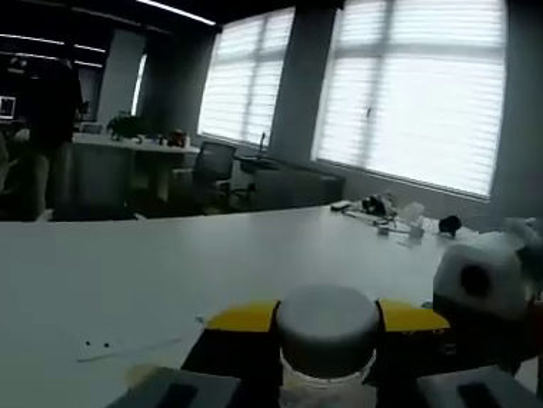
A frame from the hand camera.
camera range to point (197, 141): 467 centimetres
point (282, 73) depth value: 323 centimetres
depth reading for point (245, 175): 335 centimetres
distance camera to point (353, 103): 263 centimetres
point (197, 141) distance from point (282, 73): 200 centimetres
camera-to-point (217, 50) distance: 430 centimetres
